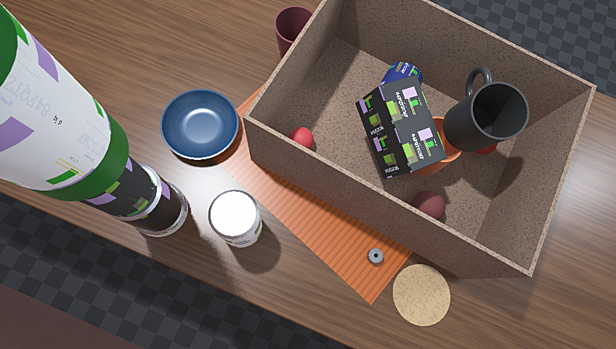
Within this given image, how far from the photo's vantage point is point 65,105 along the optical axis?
0.239 m

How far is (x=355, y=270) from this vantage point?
0.591m

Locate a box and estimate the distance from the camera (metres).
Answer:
[400, 127], 0.493 metres

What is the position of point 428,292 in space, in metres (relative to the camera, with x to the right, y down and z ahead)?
(0.192, 0.188, 0.587)

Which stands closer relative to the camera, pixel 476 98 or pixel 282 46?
pixel 476 98

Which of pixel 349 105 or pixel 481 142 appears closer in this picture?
pixel 481 142

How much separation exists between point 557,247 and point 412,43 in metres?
0.426

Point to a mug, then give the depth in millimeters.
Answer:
[489,112], 574 millimeters

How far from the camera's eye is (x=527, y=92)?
591 mm

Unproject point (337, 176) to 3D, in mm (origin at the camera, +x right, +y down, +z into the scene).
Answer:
(38, 2, 477)

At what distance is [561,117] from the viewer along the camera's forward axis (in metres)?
0.562

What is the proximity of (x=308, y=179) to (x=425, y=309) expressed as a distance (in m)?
0.276

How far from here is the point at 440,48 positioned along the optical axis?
0.603m

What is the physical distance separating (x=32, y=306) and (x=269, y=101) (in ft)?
3.377

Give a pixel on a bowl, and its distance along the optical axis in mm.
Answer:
(199, 123), 635 mm

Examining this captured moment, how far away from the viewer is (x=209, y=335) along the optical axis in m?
1.146

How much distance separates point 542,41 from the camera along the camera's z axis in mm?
1576

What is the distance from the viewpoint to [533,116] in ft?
2.064

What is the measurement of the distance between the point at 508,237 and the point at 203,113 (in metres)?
0.520

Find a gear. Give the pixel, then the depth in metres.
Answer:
(372, 257), 0.582 metres

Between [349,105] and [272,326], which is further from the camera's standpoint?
[272,326]
